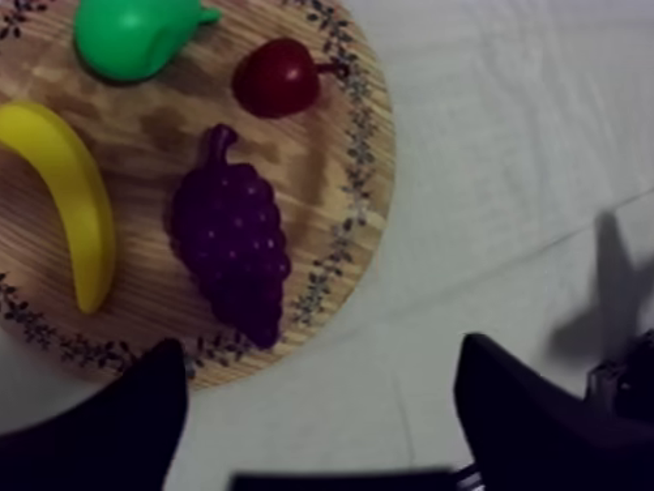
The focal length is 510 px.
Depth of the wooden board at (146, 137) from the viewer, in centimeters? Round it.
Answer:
31
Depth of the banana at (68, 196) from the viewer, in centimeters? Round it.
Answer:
27
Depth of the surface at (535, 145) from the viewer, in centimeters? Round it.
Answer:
39
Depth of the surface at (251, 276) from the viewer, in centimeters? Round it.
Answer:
29
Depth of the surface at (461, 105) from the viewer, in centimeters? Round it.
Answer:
37
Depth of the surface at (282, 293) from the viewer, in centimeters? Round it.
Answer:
34
